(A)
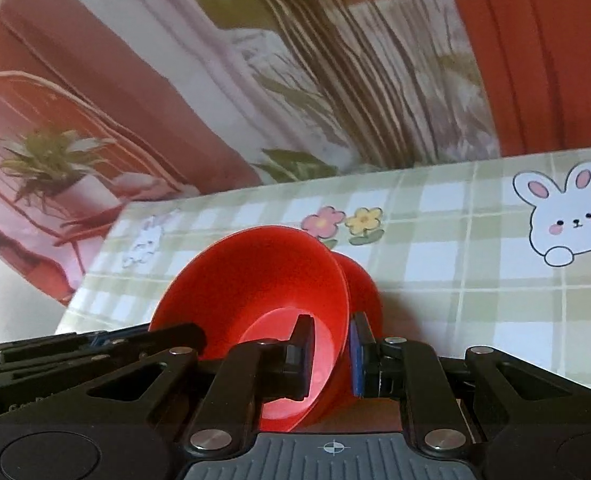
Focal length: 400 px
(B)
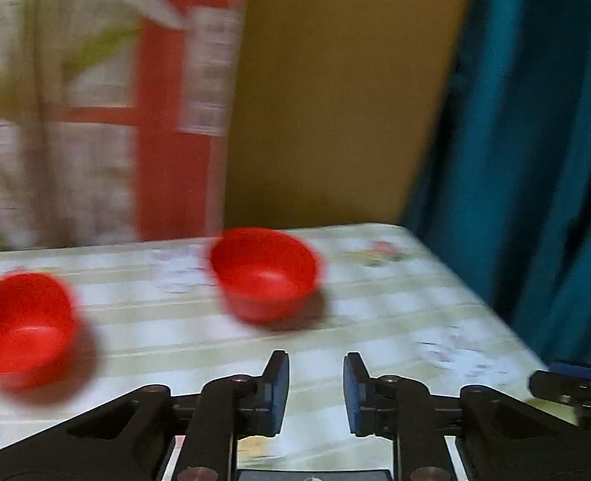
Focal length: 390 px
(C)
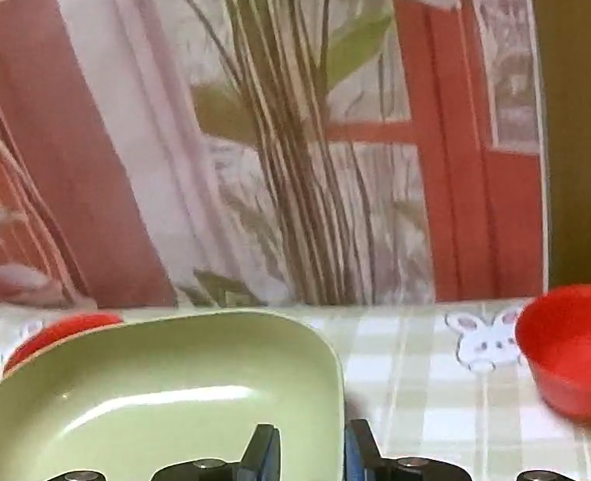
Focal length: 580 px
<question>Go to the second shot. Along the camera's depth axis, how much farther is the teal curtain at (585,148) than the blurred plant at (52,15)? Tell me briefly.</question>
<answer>74 mm behind.</answer>
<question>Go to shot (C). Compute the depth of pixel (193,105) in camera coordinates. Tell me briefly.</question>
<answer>Somewhere near 521 mm.</answer>
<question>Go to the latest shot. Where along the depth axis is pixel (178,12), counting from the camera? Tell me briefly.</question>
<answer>Close to 472 mm.</answer>
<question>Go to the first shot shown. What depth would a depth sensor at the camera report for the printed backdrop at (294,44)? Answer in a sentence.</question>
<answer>I'd say 303 mm.</answer>
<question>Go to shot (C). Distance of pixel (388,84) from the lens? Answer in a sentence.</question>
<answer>It's 473 mm away.</answer>
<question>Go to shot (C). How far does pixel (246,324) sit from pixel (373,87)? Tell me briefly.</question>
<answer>Around 324 mm.</answer>
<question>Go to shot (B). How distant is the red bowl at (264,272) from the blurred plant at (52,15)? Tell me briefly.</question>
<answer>377 mm or so.</answer>
